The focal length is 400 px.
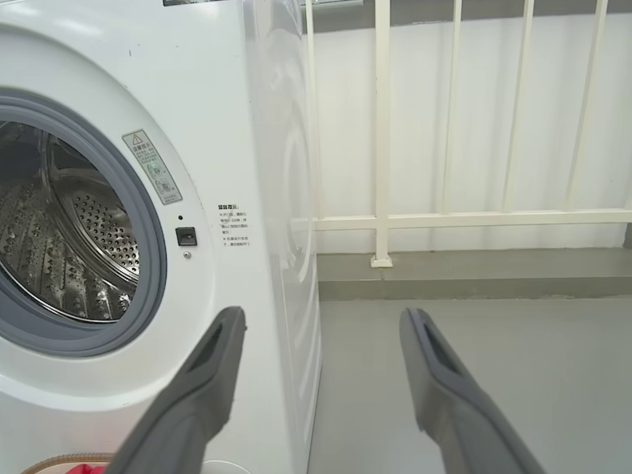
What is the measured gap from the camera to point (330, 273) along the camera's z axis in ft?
4.416

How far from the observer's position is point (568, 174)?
4.389 feet

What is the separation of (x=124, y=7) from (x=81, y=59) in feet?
0.239

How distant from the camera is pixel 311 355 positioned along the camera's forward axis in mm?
761

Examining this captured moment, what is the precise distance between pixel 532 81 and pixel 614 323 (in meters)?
0.756

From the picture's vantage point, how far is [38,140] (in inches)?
29.49

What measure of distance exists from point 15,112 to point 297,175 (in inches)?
13.92

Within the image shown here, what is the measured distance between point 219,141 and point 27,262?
1.902 ft

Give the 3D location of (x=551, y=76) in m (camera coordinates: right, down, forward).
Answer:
(0.709, -0.482, 1.256)

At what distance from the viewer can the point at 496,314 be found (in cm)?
117.0

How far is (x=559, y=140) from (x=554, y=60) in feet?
0.774

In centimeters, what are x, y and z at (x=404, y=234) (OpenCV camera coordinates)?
(31.9, -0.7, 146.5)

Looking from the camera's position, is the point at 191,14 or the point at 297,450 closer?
the point at 191,14

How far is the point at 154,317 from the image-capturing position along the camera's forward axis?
490 millimetres

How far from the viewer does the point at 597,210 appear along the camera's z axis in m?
1.292

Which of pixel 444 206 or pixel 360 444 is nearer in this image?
pixel 360 444

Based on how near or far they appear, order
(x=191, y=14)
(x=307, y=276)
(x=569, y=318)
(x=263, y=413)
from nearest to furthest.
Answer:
(x=191, y=14)
(x=263, y=413)
(x=307, y=276)
(x=569, y=318)

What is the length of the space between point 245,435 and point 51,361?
293 millimetres

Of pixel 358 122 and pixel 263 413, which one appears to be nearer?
pixel 263 413

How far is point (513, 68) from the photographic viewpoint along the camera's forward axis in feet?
4.119

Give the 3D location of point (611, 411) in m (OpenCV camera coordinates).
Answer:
(0.599, 0.350, 0.756)

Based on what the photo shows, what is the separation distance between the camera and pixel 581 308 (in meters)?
1.164

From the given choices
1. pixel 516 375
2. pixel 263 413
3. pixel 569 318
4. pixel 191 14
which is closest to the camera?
pixel 191 14
